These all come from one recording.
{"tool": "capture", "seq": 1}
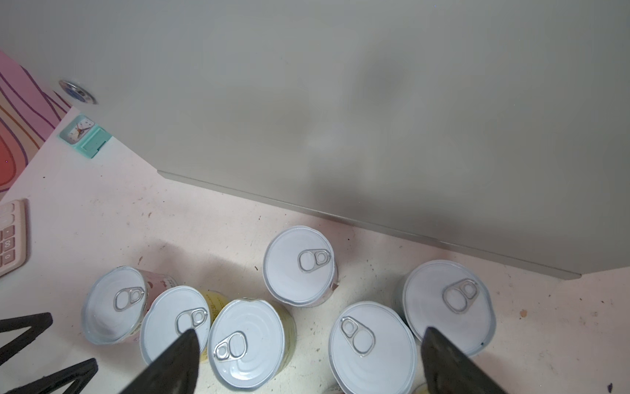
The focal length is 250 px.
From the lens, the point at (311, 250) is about 9.9 inches away.
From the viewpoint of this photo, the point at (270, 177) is 10.5 inches away.
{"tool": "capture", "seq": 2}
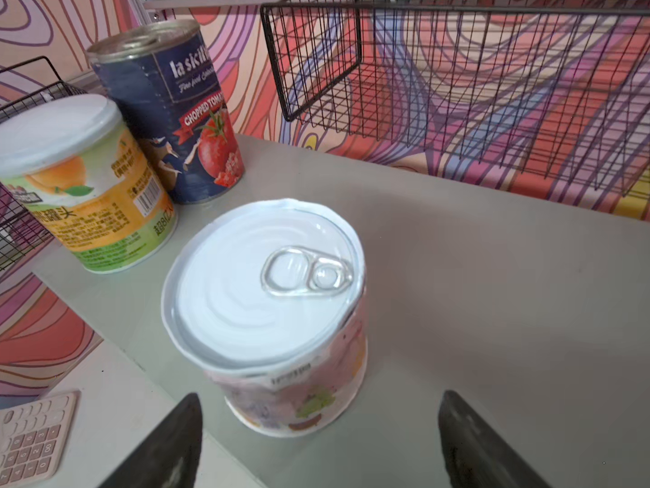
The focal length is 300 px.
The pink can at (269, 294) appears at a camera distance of 4.2 inches.
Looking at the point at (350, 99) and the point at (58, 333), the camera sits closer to the point at (350, 99).
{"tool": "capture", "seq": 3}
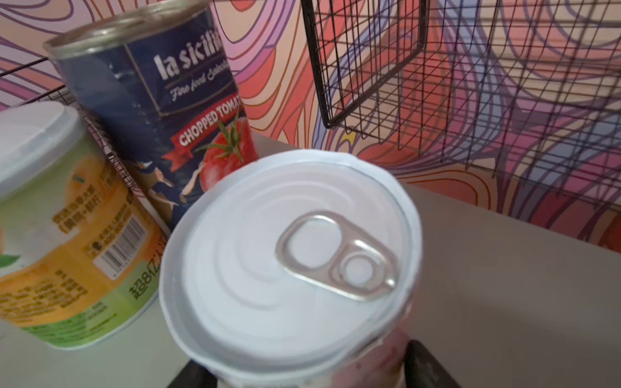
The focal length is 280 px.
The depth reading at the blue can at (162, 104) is 4.9 inches.
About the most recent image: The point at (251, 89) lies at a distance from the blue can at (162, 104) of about 18.9 inches.
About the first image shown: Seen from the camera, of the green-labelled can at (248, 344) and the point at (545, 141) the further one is the green-labelled can at (248, 344).
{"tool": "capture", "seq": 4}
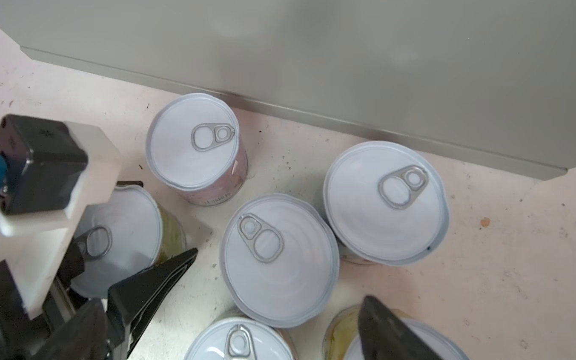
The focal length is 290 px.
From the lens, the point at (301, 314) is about 7.3 inches away.
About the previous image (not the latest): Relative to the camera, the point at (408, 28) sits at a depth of 12.6 inches.
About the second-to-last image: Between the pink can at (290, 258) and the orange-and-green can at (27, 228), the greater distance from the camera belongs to the orange-and-green can.
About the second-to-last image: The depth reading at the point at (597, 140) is 10.4 inches.
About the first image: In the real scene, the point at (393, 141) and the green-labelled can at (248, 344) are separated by 8.2 inches, point to point.
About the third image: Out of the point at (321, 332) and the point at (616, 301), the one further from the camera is the point at (616, 301).
